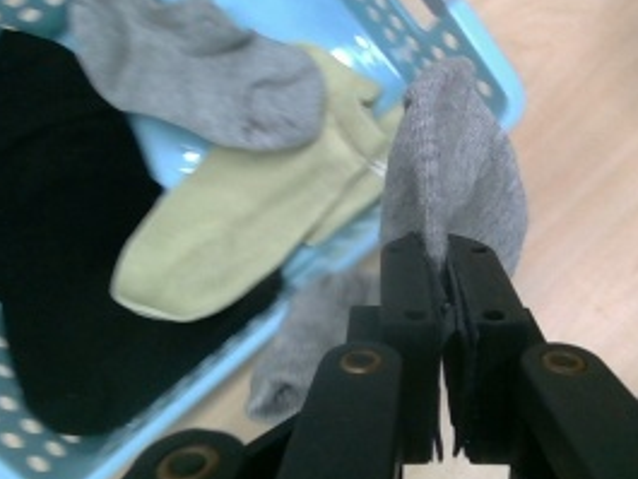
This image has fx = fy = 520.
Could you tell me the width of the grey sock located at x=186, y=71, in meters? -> ~0.068 m.
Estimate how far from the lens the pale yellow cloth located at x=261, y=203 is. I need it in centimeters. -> ~30.3 cm.
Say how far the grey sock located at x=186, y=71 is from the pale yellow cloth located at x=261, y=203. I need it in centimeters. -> ~8.3 cm.
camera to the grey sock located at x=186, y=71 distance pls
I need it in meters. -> ~0.288 m.
